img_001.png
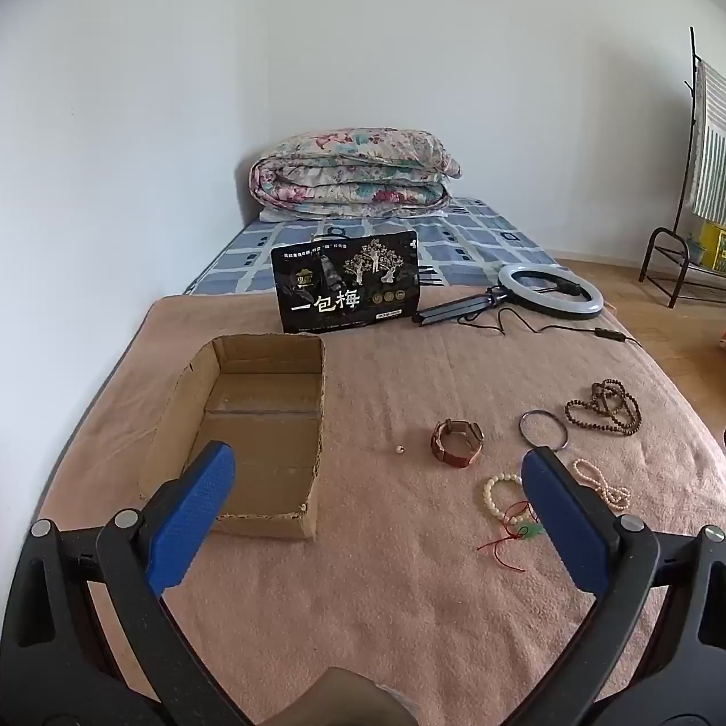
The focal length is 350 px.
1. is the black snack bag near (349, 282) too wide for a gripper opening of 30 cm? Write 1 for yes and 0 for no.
0
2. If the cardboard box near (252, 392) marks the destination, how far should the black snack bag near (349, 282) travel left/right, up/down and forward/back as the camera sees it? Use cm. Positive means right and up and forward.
[-12.3, -16.3, -10.6]
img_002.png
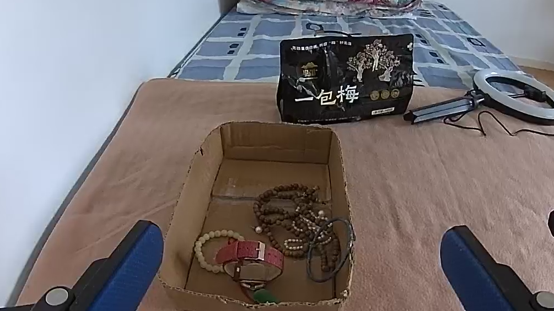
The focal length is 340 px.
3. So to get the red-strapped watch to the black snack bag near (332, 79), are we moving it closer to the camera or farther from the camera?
farther
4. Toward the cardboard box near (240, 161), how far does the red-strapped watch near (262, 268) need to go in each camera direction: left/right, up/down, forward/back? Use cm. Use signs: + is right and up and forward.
[-4.7, +9.3, +16.6]
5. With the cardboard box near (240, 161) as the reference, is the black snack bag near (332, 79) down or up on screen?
up
